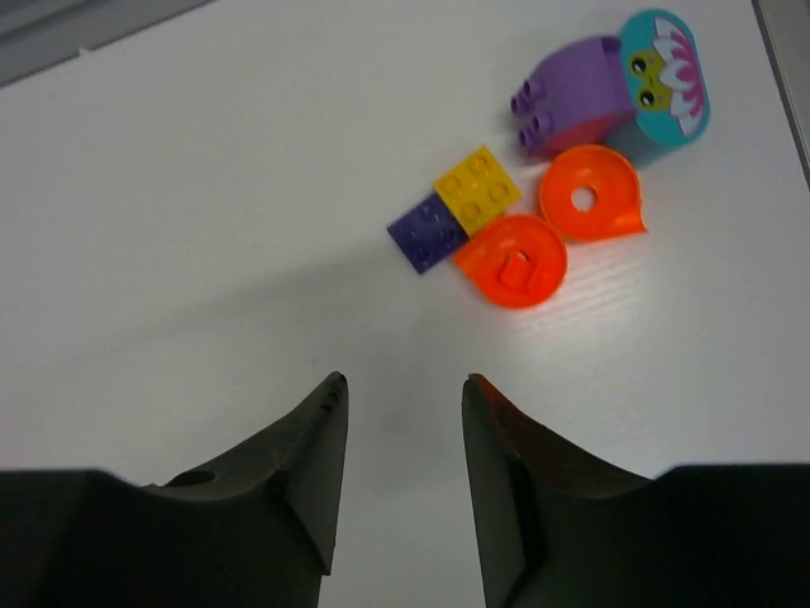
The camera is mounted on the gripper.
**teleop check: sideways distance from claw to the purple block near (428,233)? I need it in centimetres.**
1.2 right

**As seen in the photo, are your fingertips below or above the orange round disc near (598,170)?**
below

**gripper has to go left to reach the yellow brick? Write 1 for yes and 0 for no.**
0

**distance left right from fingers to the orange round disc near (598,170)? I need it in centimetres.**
9.5 right

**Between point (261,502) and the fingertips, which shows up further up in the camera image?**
the fingertips

